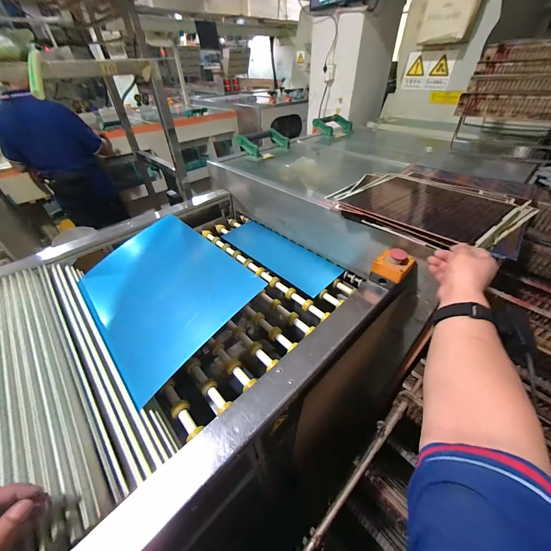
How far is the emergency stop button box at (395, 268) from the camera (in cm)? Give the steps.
Opposite edges: (404, 250), (377, 284)
True span ≈ 10.6 cm
Apparent span = √((404 - 377)² + (284 - 250)²) = 43 px
Focal length ≈ 240 px
Depth = focal length × true span / apparent span = 240 × 10.6 / 43 = 59.2 cm
